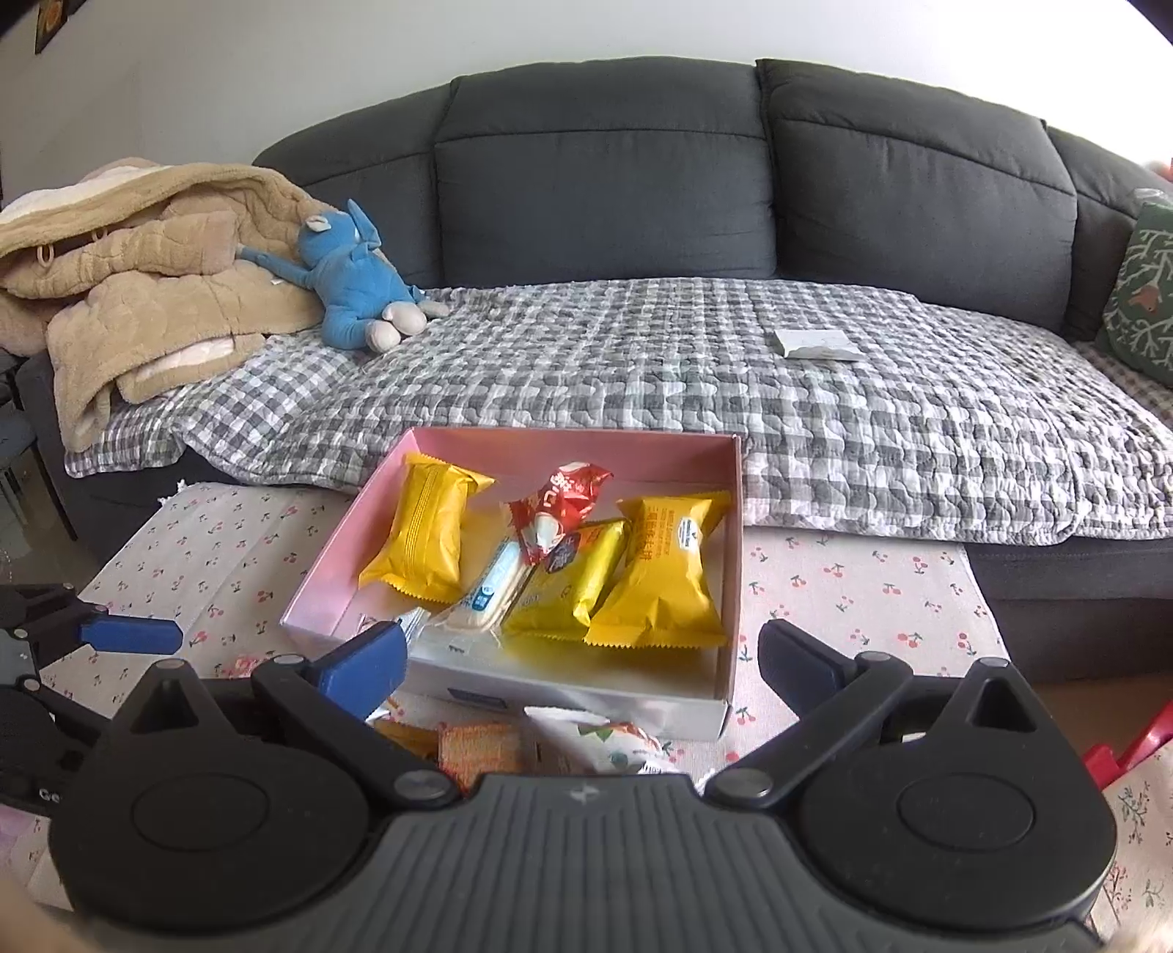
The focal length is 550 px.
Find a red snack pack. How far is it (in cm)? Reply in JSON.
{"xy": [548, 514], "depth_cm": 31.9}
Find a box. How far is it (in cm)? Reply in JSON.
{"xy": [678, 468], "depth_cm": 38.4}
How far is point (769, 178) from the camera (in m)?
0.745
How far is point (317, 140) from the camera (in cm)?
88.4
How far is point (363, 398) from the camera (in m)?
0.515
